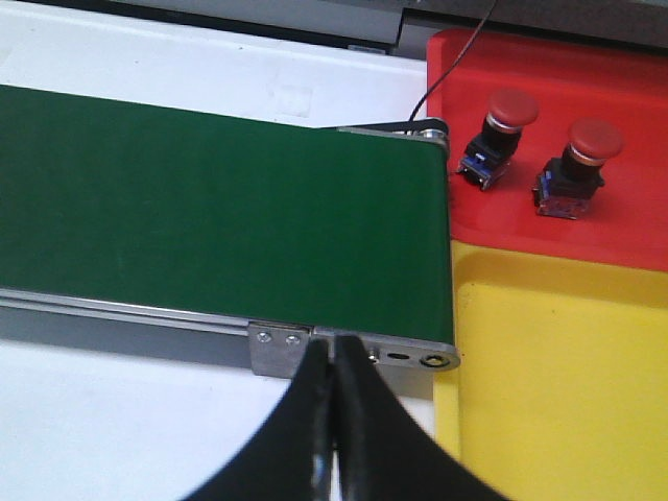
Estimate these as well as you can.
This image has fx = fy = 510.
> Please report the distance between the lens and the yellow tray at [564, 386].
about 333 mm
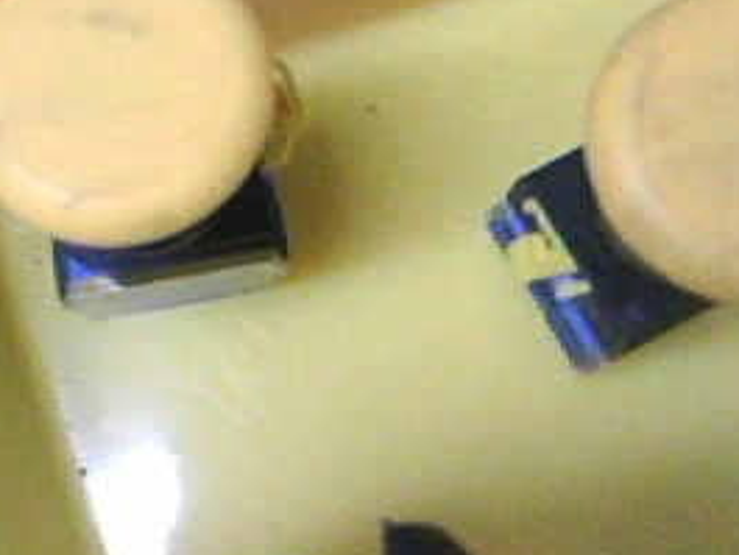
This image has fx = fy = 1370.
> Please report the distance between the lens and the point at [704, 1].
about 166 mm
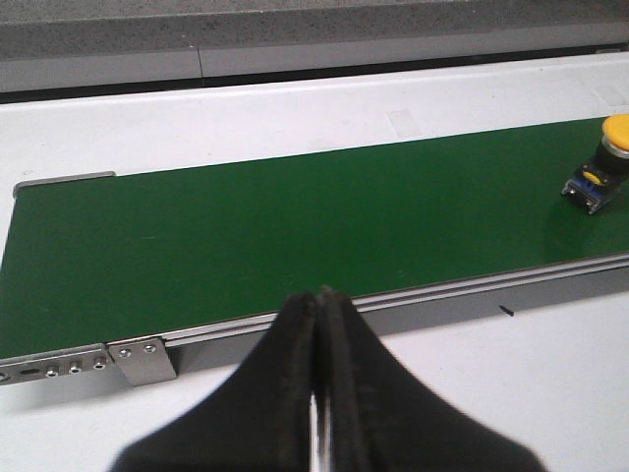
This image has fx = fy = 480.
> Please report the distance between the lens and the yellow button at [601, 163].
about 368 mm
